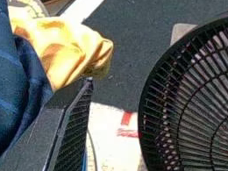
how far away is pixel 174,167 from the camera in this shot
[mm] 425 millimetres.
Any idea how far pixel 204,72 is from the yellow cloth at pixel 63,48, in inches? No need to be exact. 5 inches.
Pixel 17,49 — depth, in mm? 250 millimetres.
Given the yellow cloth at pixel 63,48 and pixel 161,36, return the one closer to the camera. The yellow cloth at pixel 63,48.
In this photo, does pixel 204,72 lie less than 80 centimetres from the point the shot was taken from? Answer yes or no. Yes.
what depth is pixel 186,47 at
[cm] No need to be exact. 34 centimetres.
